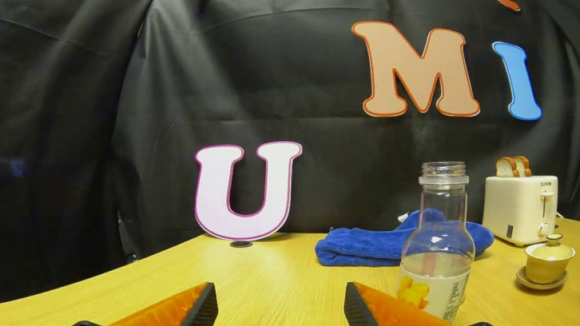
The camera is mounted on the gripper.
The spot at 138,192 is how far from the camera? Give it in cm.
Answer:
Somewhere near 60.8 centimeters.
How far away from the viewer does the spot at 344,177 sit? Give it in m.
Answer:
Looks like 0.614 meters.
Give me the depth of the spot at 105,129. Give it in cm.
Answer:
58.7 centimeters or so.
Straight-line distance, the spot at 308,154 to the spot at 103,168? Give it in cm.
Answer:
It's about 56.9 centimeters.
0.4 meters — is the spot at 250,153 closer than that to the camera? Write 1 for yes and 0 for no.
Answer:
0
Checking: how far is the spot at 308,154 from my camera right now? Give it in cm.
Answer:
62.6 centimeters.
